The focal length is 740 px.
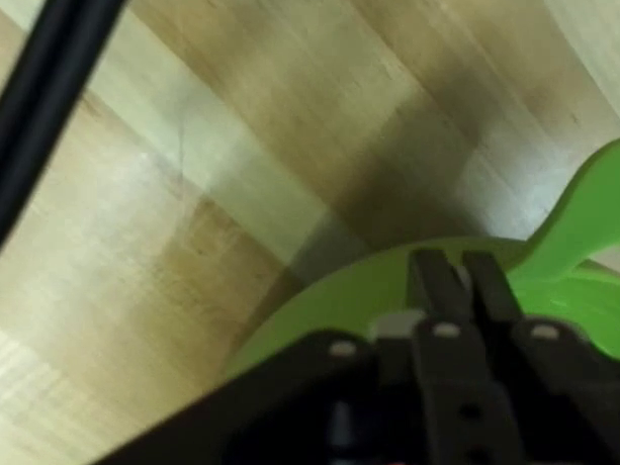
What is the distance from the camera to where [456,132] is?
271 millimetres

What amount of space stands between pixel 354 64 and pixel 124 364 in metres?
0.133

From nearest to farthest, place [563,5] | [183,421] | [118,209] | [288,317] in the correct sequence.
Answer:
[183,421], [288,317], [118,209], [563,5]

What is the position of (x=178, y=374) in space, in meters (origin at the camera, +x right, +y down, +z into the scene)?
(-0.048, 0.052, 0.273)

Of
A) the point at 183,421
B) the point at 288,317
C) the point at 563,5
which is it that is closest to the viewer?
the point at 183,421

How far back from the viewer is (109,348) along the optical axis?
262 millimetres

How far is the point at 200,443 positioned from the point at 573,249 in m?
0.129

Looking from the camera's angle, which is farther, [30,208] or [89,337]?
[89,337]

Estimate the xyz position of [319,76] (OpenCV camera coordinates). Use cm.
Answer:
(0.3, -5.3, 24.9)

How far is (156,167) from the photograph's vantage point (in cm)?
24.4

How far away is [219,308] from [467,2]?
13.9cm

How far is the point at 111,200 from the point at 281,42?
0.076 metres

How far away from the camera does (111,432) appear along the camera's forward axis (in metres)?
0.273

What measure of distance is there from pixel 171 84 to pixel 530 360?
15.6 centimetres

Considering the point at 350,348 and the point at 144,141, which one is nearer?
the point at 350,348

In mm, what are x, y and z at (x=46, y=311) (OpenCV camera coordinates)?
(-88, 27, 250)

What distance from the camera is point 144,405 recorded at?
0.896ft

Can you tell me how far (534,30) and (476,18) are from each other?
24mm

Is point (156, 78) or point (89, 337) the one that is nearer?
point (156, 78)

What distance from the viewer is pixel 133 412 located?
0.273 metres

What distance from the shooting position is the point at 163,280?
25.8 centimetres

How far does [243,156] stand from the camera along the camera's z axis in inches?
9.89

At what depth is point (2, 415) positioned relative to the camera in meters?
0.259
